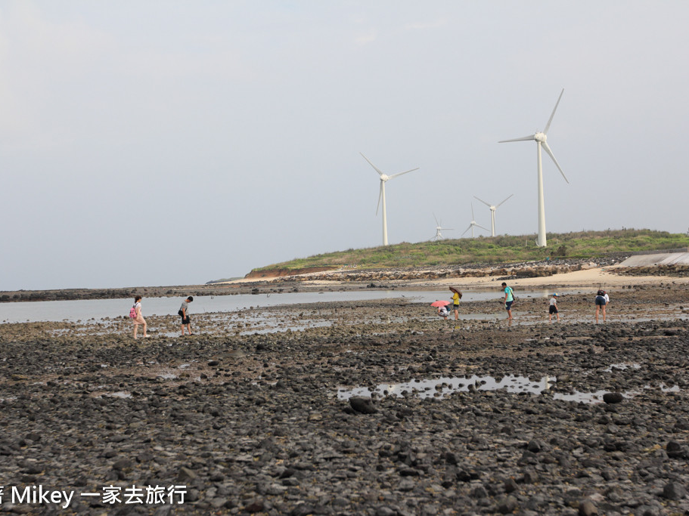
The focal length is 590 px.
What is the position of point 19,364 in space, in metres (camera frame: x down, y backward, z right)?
(3.80, -20.92, -11.56)

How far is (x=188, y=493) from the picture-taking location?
8.09m

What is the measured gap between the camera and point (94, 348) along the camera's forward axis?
25028 mm

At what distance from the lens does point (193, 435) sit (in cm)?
1105

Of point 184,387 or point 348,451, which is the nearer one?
point 348,451

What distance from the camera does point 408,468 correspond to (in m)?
8.75

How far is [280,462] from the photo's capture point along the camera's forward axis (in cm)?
939

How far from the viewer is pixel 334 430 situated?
36.4ft

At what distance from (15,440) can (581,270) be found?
210 feet

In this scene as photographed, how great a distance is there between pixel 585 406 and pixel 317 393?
6031 mm

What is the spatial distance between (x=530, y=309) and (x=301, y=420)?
25960 millimetres

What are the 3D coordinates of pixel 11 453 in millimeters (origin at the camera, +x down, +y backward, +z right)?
(3397, -10192, -5767)

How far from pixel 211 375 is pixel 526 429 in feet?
32.5

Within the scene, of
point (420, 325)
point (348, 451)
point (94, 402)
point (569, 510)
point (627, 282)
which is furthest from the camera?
point (627, 282)

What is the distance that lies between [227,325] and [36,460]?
23.9 metres

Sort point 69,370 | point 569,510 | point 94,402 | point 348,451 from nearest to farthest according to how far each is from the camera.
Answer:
point 569,510
point 348,451
point 94,402
point 69,370

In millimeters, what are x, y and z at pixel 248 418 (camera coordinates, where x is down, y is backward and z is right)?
(3322, -12134, -1979)

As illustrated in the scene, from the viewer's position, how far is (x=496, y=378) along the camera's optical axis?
50.4 feet

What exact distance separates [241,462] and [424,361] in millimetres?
9801

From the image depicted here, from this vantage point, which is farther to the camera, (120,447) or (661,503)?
(120,447)

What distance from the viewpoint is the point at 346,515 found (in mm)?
7374

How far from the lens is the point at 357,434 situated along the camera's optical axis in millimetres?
10781

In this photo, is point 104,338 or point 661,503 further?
point 104,338
